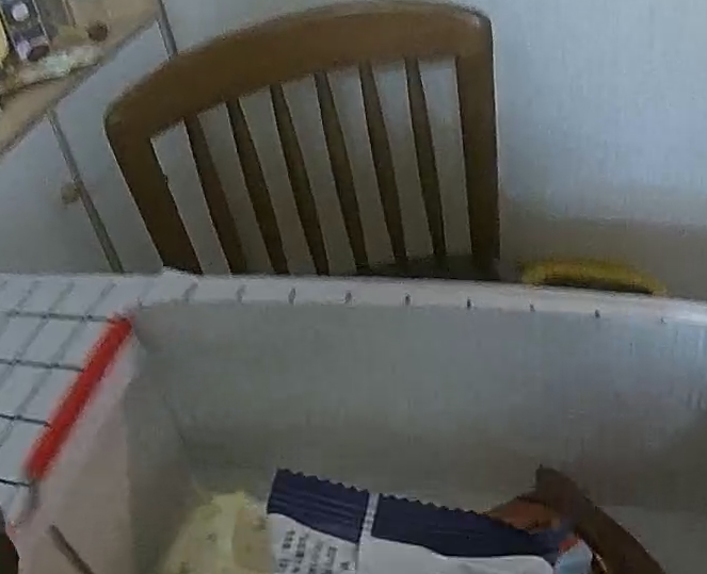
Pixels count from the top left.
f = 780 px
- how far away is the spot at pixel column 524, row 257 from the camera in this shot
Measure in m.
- The spot at pixel column 524, row 257 sits 1.247 metres from the camera.
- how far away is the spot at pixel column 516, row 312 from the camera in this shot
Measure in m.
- The spot at pixel column 516, row 312 sits 0.302 metres from the camera.
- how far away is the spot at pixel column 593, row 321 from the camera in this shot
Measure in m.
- The spot at pixel column 593, row 321 sits 0.292 metres from the camera.
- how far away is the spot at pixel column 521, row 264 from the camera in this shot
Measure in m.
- The spot at pixel column 521, row 264 sits 1.248 metres from the camera.
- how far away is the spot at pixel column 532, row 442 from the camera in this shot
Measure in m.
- The spot at pixel column 532, row 442 sits 0.336 metres from the camera.
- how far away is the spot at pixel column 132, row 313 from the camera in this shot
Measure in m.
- The spot at pixel column 132, row 313 sits 0.356 metres from the camera.
